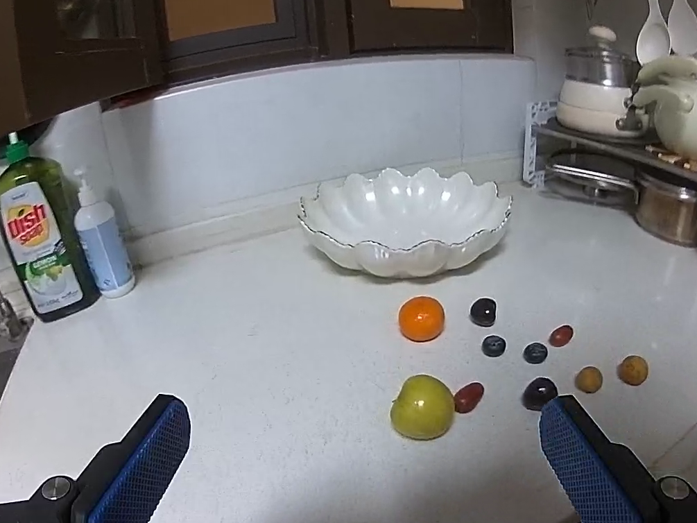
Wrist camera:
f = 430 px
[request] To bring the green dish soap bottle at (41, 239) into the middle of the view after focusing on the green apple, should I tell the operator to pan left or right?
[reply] Left.
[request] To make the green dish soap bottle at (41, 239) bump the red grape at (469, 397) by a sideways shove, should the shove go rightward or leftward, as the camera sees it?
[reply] Rightward.
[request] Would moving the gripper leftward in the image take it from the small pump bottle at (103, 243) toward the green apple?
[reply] No.
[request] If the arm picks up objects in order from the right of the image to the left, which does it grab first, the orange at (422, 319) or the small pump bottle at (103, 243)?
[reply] The orange.
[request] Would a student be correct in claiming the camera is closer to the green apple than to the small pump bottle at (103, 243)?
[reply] Yes.
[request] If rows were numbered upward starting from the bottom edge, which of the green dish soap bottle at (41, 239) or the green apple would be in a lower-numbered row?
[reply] The green apple.
